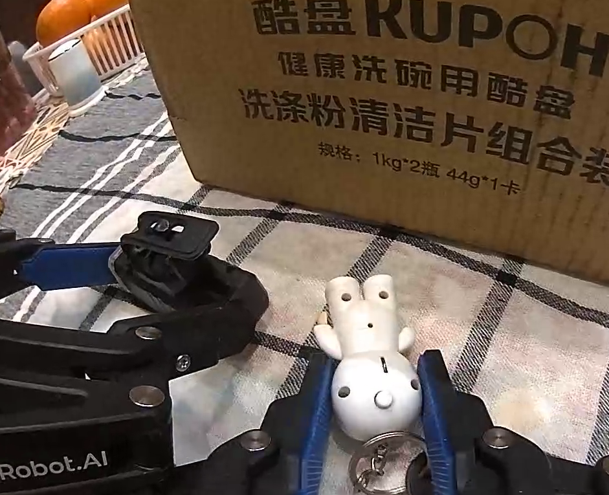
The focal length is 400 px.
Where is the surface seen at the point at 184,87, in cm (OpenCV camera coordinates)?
(-5.1, -6.5, 15.1)

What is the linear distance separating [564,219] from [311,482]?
0.358 ft

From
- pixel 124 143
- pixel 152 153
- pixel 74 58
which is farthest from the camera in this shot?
pixel 74 58

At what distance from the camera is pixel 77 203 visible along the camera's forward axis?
9.24 inches

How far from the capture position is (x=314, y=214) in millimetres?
178

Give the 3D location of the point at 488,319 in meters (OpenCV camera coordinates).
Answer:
(0.063, 0.025, 0.127)

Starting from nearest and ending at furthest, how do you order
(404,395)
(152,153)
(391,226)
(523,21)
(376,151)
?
(523,21), (404,395), (376,151), (391,226), (152,153)

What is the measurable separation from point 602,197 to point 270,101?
0.380 feet

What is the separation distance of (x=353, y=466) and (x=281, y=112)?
0.389 ft

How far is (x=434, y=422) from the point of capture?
3.30 inches

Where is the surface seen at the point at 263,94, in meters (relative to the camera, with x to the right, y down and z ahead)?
(-0.016, -0.054, 0.135)

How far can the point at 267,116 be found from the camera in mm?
142

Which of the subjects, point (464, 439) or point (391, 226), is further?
point (391, 226)

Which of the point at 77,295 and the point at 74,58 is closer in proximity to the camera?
the point at 77,295

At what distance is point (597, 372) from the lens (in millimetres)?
103

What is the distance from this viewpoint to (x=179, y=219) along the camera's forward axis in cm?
12.5

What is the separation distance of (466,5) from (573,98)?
0.036 meters

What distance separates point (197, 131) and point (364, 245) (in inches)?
3.52

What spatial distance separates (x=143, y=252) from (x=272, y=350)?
61mm

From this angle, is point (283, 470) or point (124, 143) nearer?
point (283, 470)

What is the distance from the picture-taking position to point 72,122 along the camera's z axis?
1.051 ft

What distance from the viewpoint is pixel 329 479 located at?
0.346 ft

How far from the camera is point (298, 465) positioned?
0.245 feet
